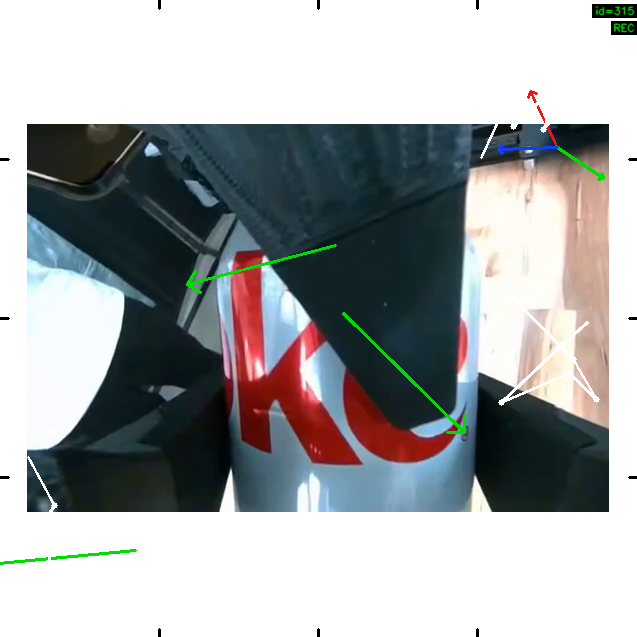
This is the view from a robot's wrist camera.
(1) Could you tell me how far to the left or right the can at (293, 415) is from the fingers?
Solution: Left 0.6 inches
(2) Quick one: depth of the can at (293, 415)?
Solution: 2.8 inches
